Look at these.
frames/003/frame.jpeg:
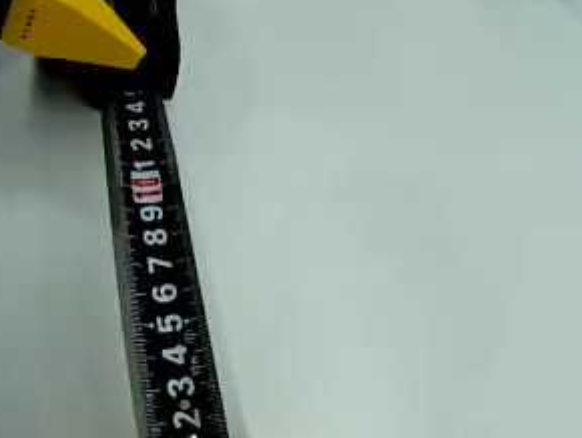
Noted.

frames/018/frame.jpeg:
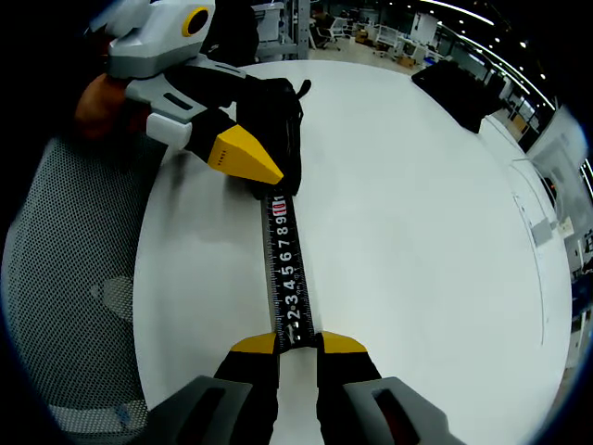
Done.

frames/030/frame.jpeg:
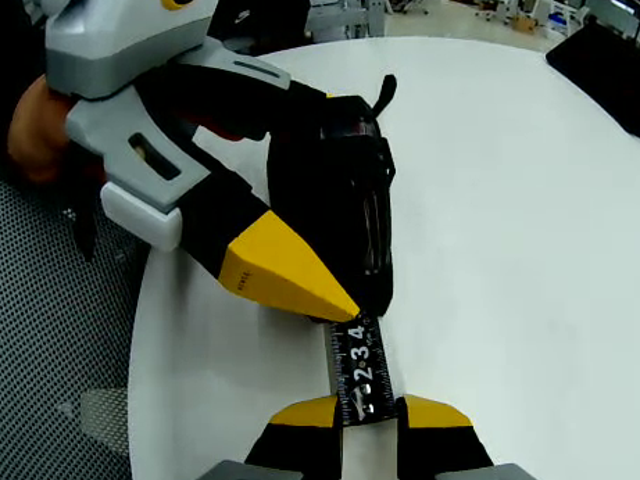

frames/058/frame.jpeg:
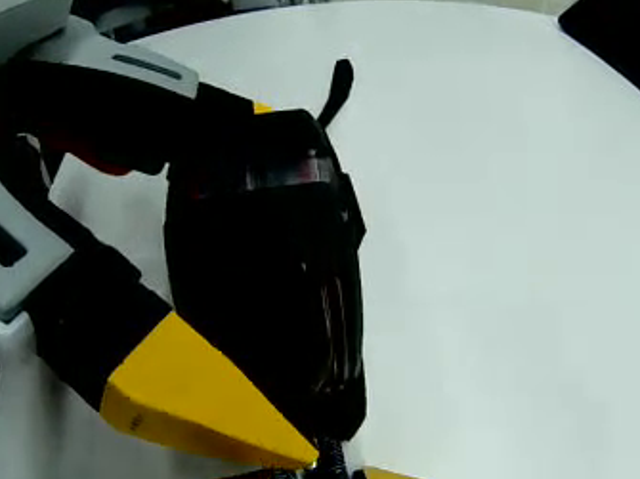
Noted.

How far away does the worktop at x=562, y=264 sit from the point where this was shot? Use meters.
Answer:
roughly 0.171m
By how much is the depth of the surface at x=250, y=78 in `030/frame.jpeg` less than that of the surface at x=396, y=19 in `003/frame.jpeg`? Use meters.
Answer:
0.088m
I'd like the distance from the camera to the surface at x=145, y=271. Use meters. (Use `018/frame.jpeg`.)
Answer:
roughly 0.137m
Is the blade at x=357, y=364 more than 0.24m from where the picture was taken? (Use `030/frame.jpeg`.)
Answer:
no
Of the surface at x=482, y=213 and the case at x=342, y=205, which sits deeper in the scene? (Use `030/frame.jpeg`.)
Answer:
the surface at x=482, y=213
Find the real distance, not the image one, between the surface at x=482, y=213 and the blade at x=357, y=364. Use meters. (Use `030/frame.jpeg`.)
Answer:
roughly 0.124m
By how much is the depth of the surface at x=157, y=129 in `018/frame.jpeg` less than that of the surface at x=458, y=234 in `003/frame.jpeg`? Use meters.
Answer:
0.082m
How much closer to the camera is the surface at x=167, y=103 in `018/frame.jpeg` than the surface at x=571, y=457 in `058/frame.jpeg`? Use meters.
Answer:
0.027m
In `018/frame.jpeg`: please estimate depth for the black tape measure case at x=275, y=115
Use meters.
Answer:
roughly 0.122m
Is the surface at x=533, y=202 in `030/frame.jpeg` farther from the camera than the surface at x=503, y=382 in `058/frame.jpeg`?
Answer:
yes
